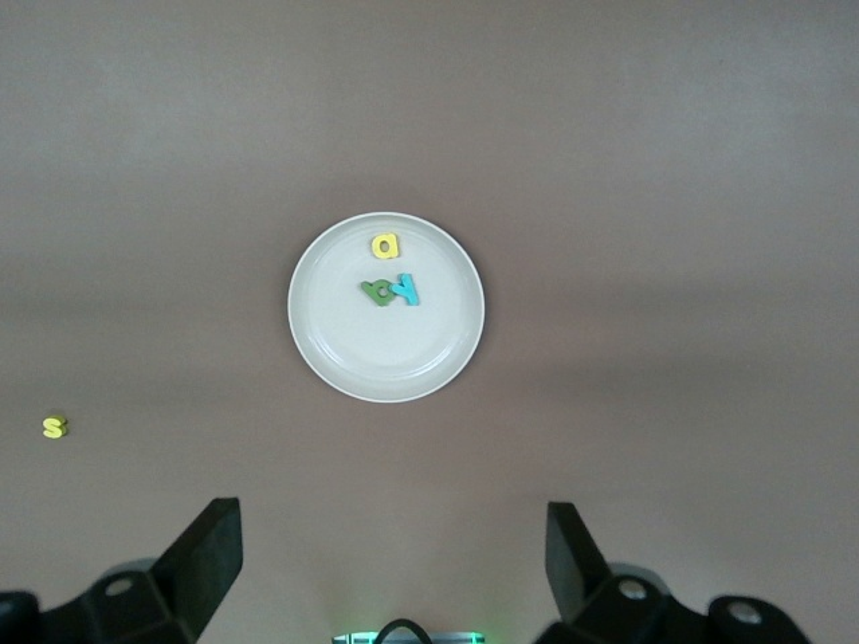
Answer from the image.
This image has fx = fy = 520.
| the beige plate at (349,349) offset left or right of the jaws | left: 7.4cm |
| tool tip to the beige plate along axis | 39.4cm |
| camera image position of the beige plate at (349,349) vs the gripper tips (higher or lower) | higher |
